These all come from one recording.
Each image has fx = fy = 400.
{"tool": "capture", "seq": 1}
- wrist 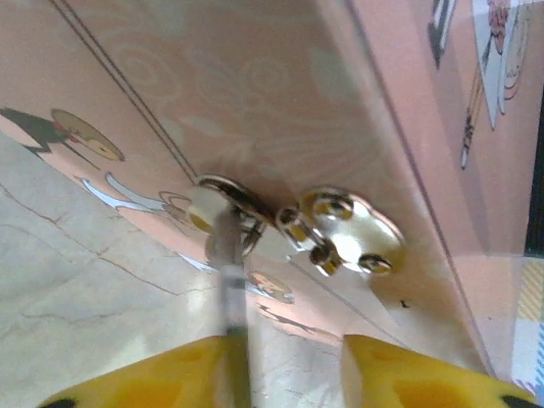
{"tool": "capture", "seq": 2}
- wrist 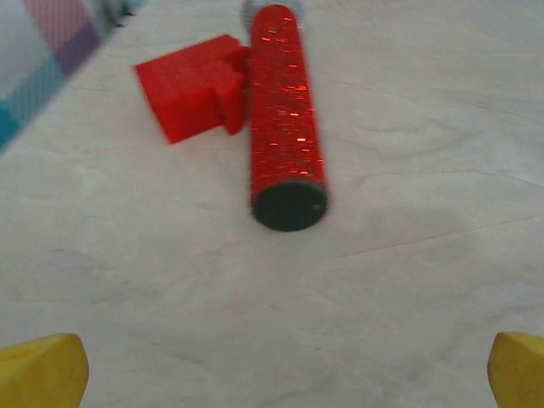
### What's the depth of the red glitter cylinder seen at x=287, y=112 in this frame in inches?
Roughly 8.7 inches.

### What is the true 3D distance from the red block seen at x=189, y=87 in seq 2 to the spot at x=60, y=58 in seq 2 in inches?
My estimate is 10.7 inches.

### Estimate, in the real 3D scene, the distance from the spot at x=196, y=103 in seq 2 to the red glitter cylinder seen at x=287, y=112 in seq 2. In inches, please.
It's about 2.8 inches.

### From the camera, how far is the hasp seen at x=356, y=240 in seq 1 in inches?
Depth: 2.4 inches.

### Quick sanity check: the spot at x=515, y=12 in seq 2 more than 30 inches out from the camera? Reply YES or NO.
NO

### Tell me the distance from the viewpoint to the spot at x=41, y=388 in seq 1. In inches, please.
Estimated at 3.8 inches.

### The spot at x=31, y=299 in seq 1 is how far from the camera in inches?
Roughly 3.7 inches from the viewpoint.

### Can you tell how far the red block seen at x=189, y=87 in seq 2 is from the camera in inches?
The camera is 10.2 inches from the red block seen at x=189, y=87 in seq 2.

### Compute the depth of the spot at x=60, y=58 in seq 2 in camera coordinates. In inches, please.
Estimated at 17.5 inches.

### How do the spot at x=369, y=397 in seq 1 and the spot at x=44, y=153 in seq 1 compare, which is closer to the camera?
The spot at x=369, y=397 in seq 1, I think.

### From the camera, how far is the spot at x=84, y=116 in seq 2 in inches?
Depth: 12.4 inches.

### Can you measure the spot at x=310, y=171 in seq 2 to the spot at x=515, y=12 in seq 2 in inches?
Roughly 11.2 inches.

